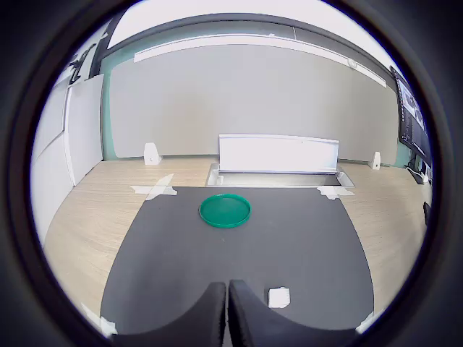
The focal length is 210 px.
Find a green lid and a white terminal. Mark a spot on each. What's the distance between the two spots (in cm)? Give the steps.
Green lid: at (225, 209), depth ≈ 35.0 cm
White terminal: at (278, 296), depth ≈ 18.9 cm
Gap across the image ≈ 10.6 cm
Depth gap = 35.0 - 18.9 = 16.1 cm
Straight-line distance = √(gap across the image² + depth gap²) = √(10.6² + 16.1²) = 19.3 cm
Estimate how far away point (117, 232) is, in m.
0.29
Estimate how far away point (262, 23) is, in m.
0.35
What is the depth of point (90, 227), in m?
0.28
